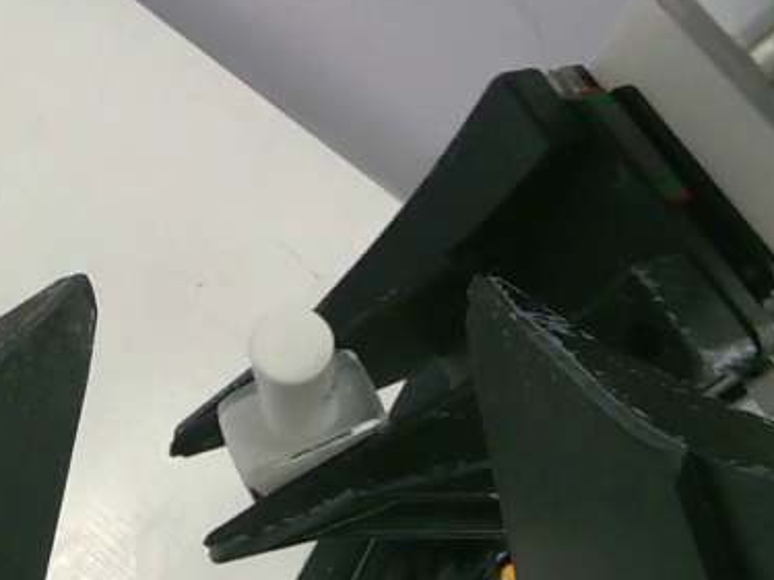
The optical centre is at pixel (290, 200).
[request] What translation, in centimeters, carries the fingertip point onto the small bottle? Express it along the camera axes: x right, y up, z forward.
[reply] (0.7, -2.4, 1.7)
